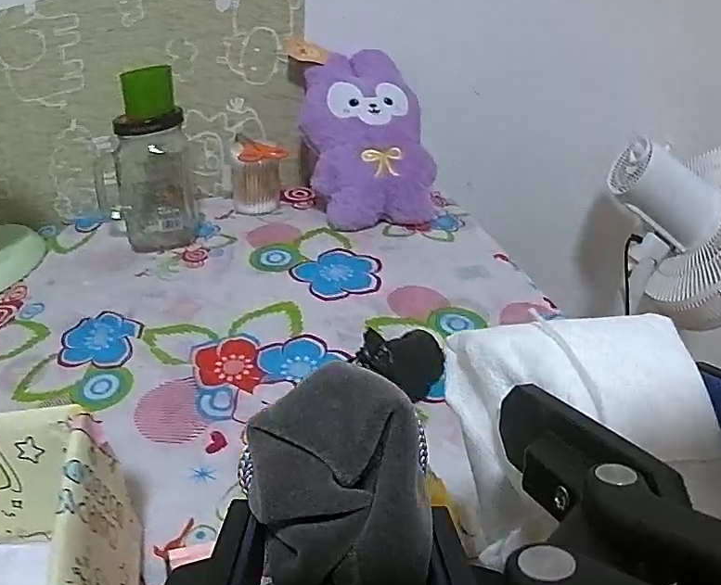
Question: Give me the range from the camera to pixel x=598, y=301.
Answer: Roughly 97.9 cm from the viewpoint.

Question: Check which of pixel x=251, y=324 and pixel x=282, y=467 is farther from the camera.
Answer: Pixel x=251, y=324 sits farther back.

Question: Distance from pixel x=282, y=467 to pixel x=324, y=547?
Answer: 1.6 cm or so.

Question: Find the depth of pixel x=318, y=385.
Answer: The camera is 9.7 cm from pixel x=318, y=385.

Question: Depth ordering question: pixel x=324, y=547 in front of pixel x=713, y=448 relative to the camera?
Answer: yes

